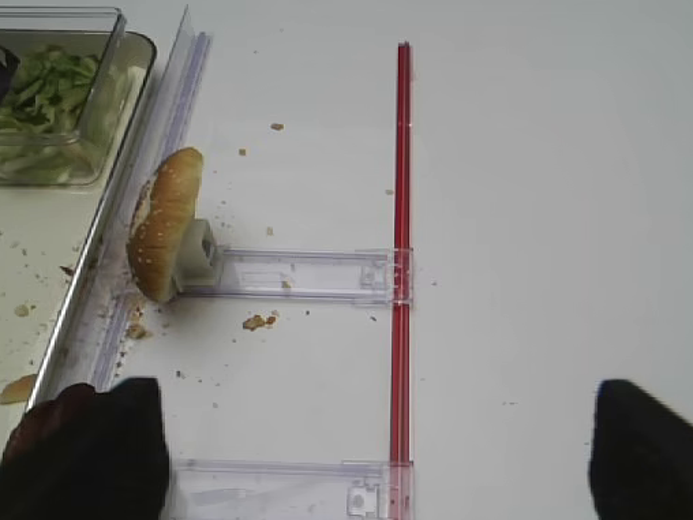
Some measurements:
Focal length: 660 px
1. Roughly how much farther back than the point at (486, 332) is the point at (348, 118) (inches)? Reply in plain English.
In this image, the point at (348, 118) is behind the point at (486, 332) by roughly 4.2 inches.
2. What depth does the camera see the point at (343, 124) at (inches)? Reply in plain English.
From where the picture was taken, the point at (343, 124) is about 19.3 inches away.
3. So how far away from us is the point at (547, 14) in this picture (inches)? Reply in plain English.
The z-distance from the camera to the point at (547, 14) is 22.2 inches.
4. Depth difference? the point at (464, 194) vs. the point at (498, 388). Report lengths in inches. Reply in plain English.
The point at (464, 194) is more remote from the camera than the point at (498, 388) by 3.2 inches.
